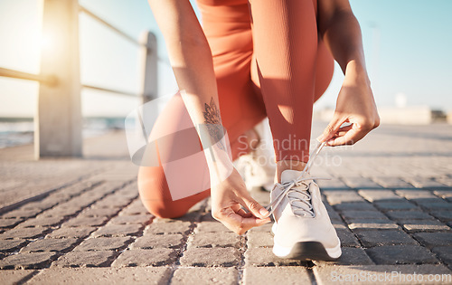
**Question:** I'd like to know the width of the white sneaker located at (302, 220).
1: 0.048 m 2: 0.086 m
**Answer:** 2

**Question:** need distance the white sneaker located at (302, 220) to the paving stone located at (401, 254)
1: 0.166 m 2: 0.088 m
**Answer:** 1

